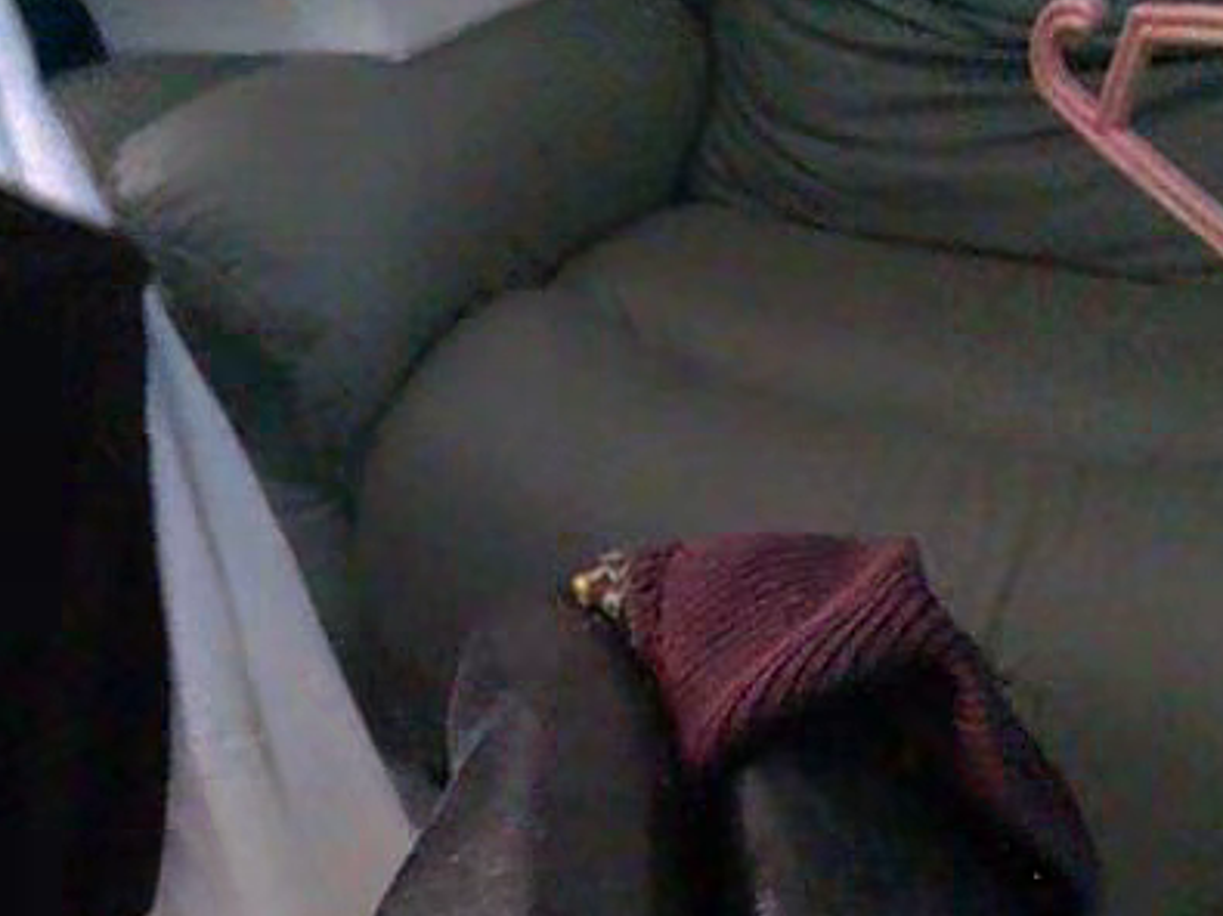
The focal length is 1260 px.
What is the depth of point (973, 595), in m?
0.629
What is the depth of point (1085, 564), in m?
0.628
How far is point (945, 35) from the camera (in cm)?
88.9
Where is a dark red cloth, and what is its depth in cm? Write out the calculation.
Position in the image: (753, 629)
Edges: (621, 582), (1053, 768)
Apparent span = √((1053 - 621)² + (768 - 582)²) = 470 px
True span ≈ 2.9 cm
Distance from the camera = focal length × true span / apparent span = 1260 × 2.9 / 470 = 7.8 cm
